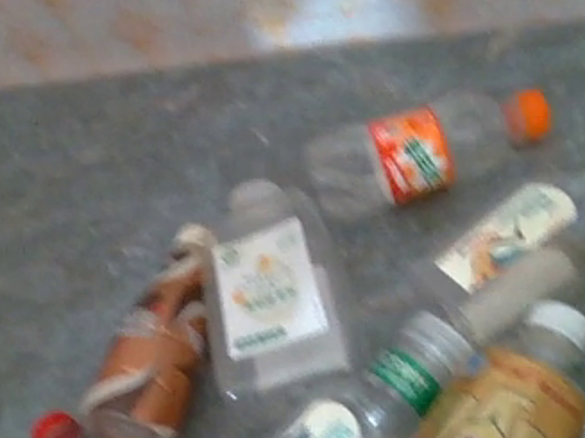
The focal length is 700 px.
1. how big is the bottle at <374, 165> lengthwise
[a] 15.4 cm
[b] 31.4 cm
[a]
2. Looking at the bottle at <374, 165>, how wide is it?
[a] 3.0 cm
[b] 5.2 cm
[b]
3. Please report the distance between the lens and the bottle at <374, 165>.
[a] 156.6 cm
[b] 83.7 cm
[c] 292.9 cm
[d] 44.7 cm
[d]
